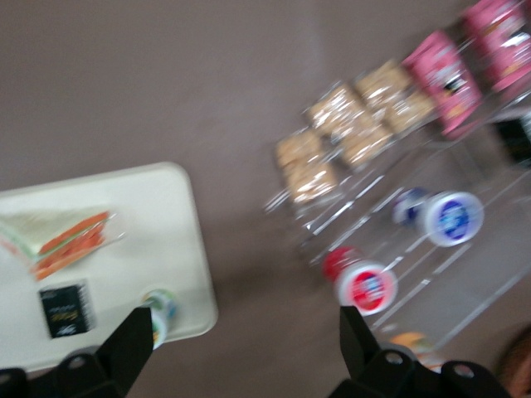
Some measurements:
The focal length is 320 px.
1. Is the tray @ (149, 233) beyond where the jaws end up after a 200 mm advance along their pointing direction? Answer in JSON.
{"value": true}
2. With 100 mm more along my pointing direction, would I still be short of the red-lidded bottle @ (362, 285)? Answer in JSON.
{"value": true}
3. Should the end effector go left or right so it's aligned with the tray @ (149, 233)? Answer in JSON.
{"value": "left"}
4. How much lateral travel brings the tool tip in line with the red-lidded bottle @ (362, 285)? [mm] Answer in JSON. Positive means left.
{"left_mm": -104}
